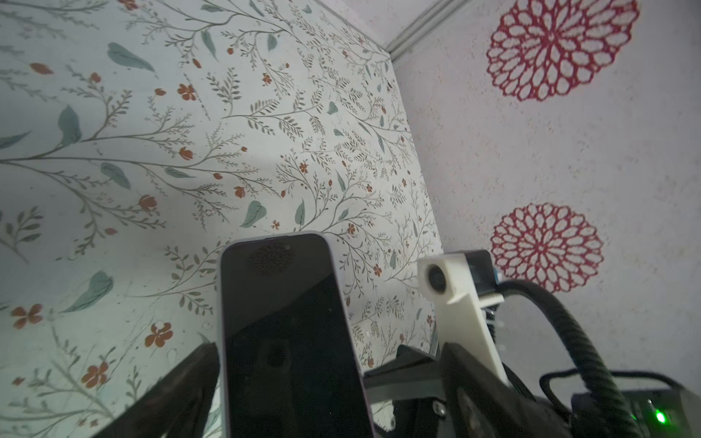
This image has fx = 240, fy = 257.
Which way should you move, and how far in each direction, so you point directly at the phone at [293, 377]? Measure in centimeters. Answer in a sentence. Go 1.9cm left and 5.1cm down.
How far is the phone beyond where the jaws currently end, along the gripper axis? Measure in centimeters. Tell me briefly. Close to 2.5cm.
